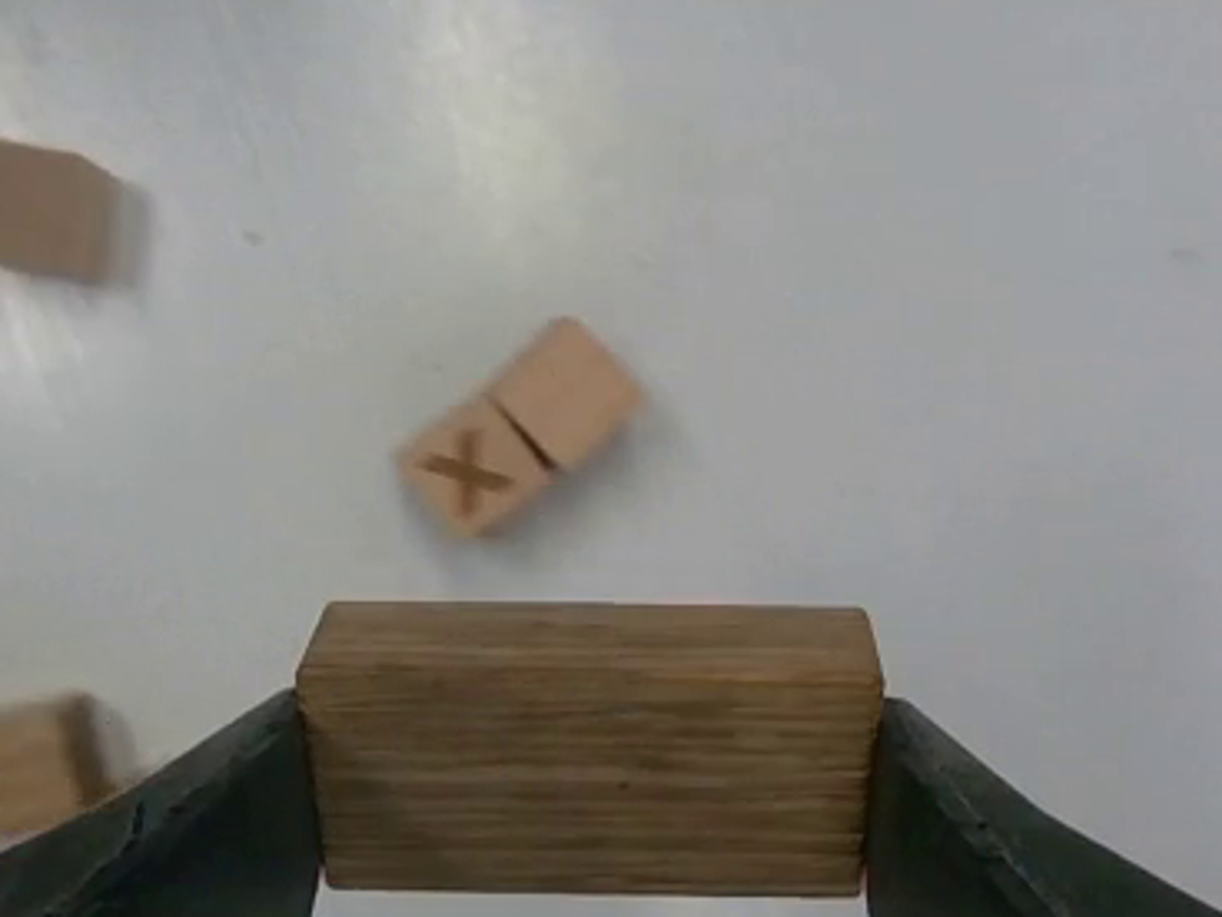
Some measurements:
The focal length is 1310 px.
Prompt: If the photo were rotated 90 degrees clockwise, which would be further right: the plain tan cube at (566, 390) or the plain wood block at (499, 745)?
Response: the plain tan cube

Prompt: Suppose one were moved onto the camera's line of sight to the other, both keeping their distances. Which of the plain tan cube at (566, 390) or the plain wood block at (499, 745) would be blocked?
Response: the plain tan cube

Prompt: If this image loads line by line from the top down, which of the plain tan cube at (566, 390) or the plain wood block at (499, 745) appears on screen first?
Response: the plain tan cube

